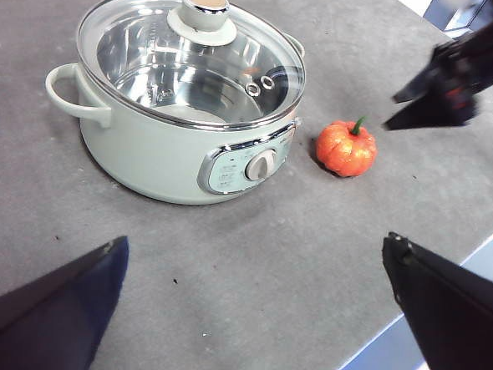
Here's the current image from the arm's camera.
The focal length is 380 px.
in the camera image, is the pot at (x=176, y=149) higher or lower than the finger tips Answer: higher
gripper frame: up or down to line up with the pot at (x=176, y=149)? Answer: down
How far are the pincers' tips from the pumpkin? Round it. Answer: 39 cm
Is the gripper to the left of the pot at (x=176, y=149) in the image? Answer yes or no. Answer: no
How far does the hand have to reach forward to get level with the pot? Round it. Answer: 22 cm
